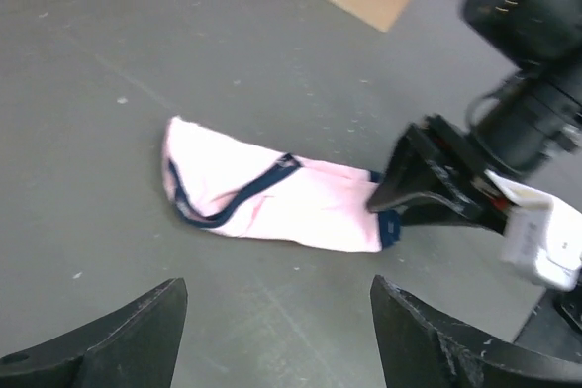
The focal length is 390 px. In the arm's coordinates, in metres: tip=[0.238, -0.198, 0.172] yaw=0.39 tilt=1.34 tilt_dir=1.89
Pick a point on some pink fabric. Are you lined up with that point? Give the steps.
Pink fabric: pixel (314, 208)
Spot straight below the gripper: (211, 354)
Gap right in the image ≈ 0.080 m
Gap up in the image ≈ 0.131 m
Image right, in the arm's axes = (cos(yaw), sin(yaw)) = (cos(0.39), sin(0.39)) = (0.925, 0.380)
Image up, in the arm's axes = (-sin(yaw), cos(yaw)) = (-0.380, 0.925)
Move = gap right × image right + gap up × image up = 0.080 × (0.925, 0.380) + 0.131 × (-0.380, 0.925) = (0.024, 0.152) m
Goal = tip + move = (0.238, -0.198) + (0.024, 0.152) = (0.262, -0.046) m
Distance to move = √(0.024² + 0.152²) = 0.154 m
Lined up (within 0.02 m)? 0.154 ≥ 0.02, so no
